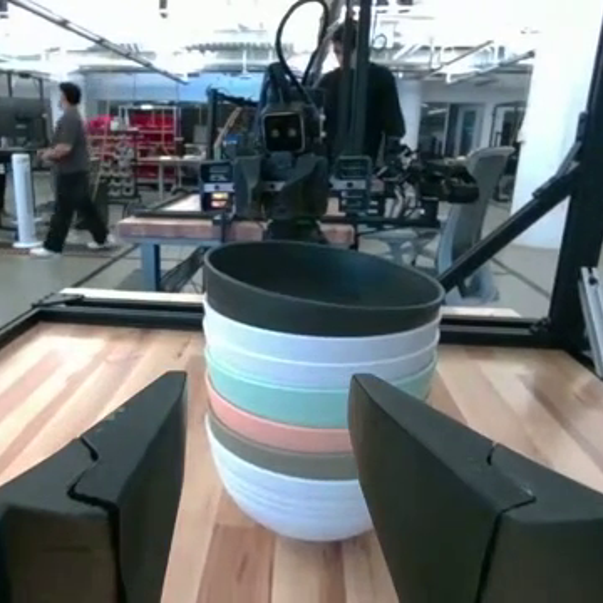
Q1. What left/right and up/down correction puts the mint green bowl at (297, 407) dead ahead of the jaws?
A: right 27 millimetres, then down 100 millimetres
B: right 27 millimetres, then up 100 millimetres
C: left 27 millimetres, then down 100 millimetres
D: left 27 millimetres, then up 100 millimetres
A1. A

Q2. Left of the end effector or right of it, where's the white bowl at (315, 350)?
A: right
B: left
A2. A

Q3. Please find the distance between the black bowl at (349, 287) and the gripper's fingertips.
A: 159 millimetres
B: 303 millimetres
C: 84 millimetres
A3. B

Q4. Distance the end effector must still advance to draw level with the mint green bowl at (297, 407)?
A: 167 millimetres
B: 1355 millimetres
C: 335 millimetres
D: 674 millimetres
A4. A

Q5. Compute the distance along the gripper's forward axis from the finger tips to the white bowl at (315, 350).
A: 166 millimetres
B: 871 millimetres
C: 502 millimetres
D: 289 millimetres
A5. A

